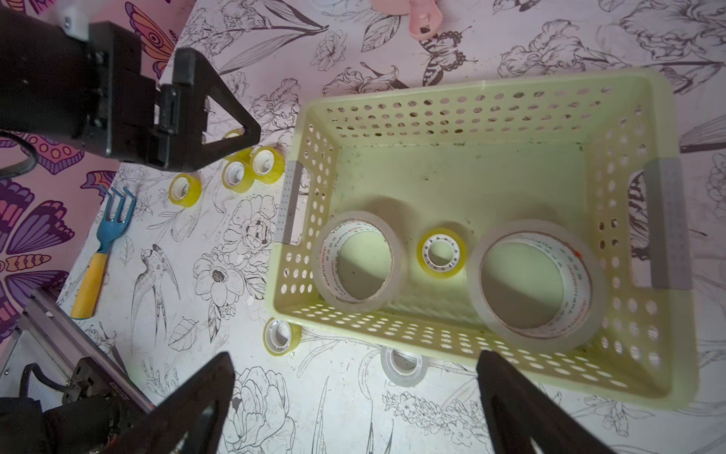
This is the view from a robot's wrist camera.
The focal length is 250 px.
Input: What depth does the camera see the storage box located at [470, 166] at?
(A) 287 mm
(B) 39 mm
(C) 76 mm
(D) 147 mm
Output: (A) 287 mm
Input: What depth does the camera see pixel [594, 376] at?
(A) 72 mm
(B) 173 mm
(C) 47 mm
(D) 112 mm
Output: (B) 173 mm
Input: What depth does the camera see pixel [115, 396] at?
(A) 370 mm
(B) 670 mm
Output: (A) 370 mm
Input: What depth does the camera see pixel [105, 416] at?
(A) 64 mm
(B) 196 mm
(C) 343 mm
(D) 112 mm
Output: (C) 343 mm
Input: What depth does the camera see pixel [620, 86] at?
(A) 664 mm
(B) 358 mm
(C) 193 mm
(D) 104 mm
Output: (C) 193 mm
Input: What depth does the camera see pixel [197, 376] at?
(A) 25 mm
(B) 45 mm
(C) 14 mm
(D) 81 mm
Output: (D) 81 mm
